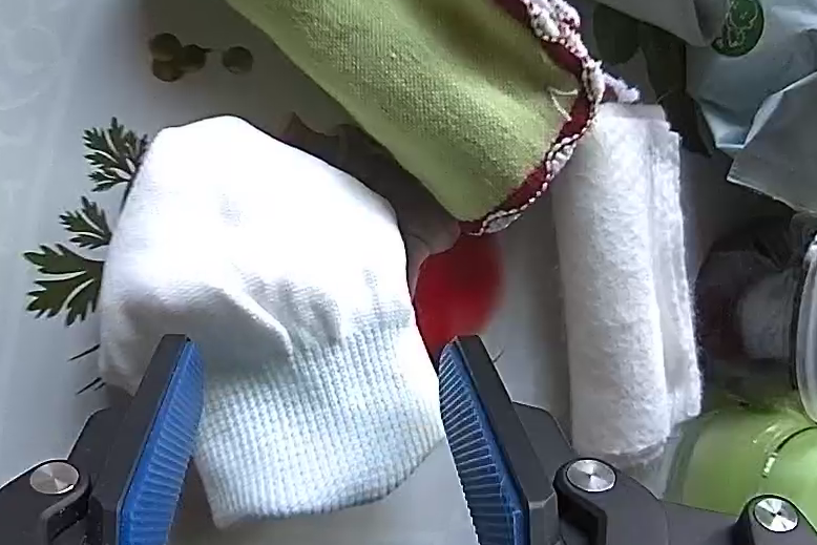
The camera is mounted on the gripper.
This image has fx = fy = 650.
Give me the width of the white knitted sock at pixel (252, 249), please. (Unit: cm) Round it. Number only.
7
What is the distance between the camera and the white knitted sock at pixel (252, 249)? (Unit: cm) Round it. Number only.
13
